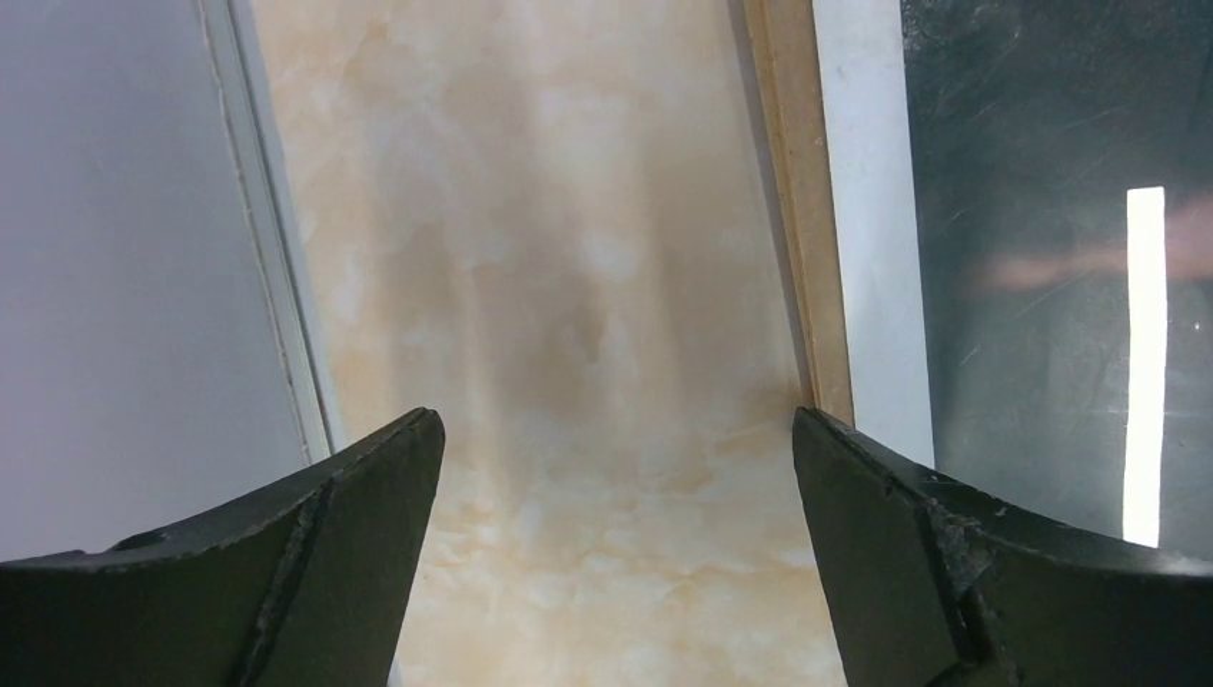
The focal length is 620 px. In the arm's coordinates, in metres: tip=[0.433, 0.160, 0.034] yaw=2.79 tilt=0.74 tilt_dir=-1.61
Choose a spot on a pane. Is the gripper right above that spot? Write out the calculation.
Pane: at (1059, 89)
Going straight down, the gripper lands at: (630, 409)
Offset right in the picture ≈ 0.088 m
Offset up in the picture ≈ 0.074 m
Picture right, in the arm's axes = (cos(yaw), sin(yaw)) = (cos(2.79), sin(2.79)) = (-0.939, 0.344)
Picture up, in the arm's axes = (-sin(yaw), cos(yaw)) = (-0.344, -0.939)
Move = offset right × picture right + offset up × picture up = 0.088 × (-0.939, 0.344) + 0.074 × (-0.344, -0.939) = (-0.108, -0.039) m
Target = tip + move = (0.433, 0.160) + (-0.108, -0.039) = (0.325, 0.121) m
Length of the move = √((-0.108)² + (-0.039)²) = 0.115 m
Lined up (within 0.02 m)? 0.115 ≥ 0.02, so no
